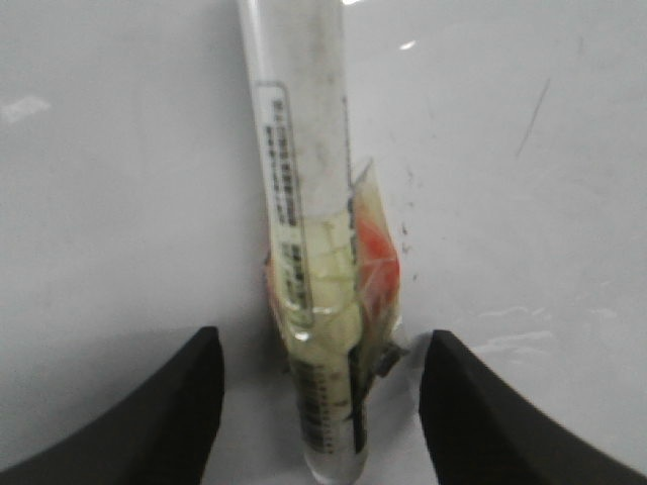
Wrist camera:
At what distance from the camera does pixel (x=104, y=300) appear?
=> 11.2 cm
Range to pixel (x=229, y=158)?
=> 10.4 cm
Can you see whether pixel (x=113, y=100) or pixel (x=592, y=207) is farther from the camera?
=> pixel (x=592, y=207)
